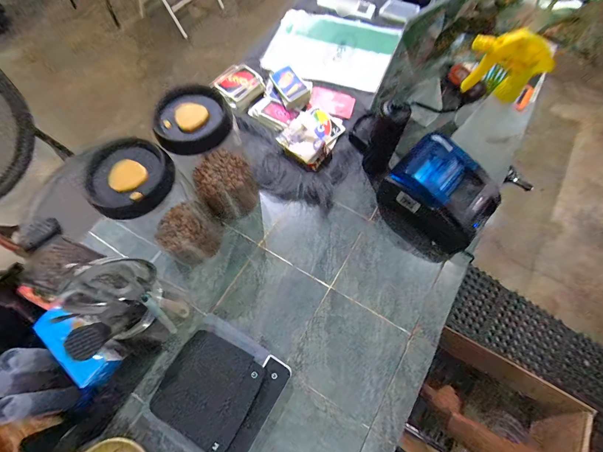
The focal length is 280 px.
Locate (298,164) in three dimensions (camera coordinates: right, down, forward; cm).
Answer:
(-0.5, -12.0, 55.4)

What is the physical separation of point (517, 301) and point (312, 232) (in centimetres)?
131.5

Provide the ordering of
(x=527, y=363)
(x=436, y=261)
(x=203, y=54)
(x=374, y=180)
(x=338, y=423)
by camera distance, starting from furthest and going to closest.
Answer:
(x=203, y=54) > (x=527, y=363) > (x=374, y=180) > (x=436, y=261) > (x=338, y=423)

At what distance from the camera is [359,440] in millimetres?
403

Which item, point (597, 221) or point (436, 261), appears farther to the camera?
point (597, 221)

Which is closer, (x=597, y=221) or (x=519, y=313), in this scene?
(x=519, y=313)

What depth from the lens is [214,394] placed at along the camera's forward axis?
15.91 inches

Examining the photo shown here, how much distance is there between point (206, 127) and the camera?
1.182 ft

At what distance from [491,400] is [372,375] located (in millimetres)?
596

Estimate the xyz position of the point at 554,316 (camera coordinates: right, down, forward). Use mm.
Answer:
(1147, 413, 1290)

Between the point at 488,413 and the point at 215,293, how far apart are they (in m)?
0.83

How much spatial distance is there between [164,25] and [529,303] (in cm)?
281.6

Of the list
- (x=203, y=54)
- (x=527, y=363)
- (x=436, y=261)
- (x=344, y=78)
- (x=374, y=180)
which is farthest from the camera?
(x=203, y=54)

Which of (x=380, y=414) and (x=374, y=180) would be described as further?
(x=374, y=180)

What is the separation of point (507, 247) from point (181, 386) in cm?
159.0

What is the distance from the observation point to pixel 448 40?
0.50 meters

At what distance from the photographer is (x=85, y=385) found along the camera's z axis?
0.34m

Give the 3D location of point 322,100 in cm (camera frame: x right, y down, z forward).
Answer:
(4.7, -27.7, 62.4)

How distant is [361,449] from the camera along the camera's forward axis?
399 mm

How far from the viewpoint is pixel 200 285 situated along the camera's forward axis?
0.50 meters

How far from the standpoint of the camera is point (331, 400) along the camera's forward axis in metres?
0.42

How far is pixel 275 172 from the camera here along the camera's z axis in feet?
1.79

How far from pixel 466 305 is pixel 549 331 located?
0.36 m
